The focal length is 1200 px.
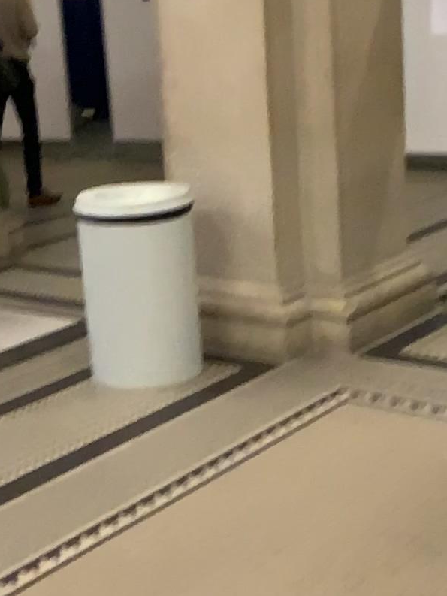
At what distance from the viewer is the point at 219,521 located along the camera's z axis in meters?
3.44

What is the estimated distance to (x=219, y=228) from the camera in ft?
16.3

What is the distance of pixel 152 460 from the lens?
391 cm

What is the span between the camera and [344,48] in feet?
15.6

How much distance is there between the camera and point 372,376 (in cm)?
459

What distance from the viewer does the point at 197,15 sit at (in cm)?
471

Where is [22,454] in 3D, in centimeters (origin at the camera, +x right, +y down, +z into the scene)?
(-68, 53, 403)

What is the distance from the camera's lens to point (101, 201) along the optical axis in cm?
455

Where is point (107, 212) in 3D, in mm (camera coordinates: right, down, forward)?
(-434, -321, 4483)

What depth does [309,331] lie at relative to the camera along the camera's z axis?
16.2 ft

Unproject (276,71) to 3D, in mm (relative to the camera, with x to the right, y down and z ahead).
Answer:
(204, -875, 4663)

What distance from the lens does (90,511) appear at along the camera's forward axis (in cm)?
356
